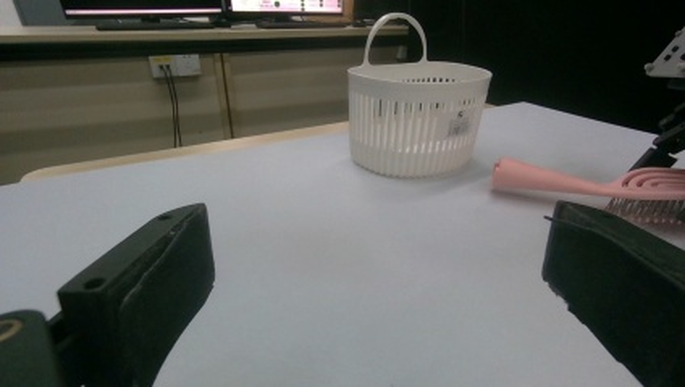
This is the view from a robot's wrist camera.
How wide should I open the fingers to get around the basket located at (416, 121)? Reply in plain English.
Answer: The breadth of the basket located at (416, 121) is about 13.8 cm.
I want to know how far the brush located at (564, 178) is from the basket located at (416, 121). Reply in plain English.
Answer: The estimated distance from the basket located at (416, 121) to the brush located at (564, 178) is 14.2 cm.
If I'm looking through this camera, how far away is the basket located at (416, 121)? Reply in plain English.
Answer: Seen from the camera, the basket located at (416, 121) lies at a depth of 33.7 cm.
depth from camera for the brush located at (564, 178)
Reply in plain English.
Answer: Seen from the camera, the brush located at (564, 178) lies at a depth of 31.2 cm.
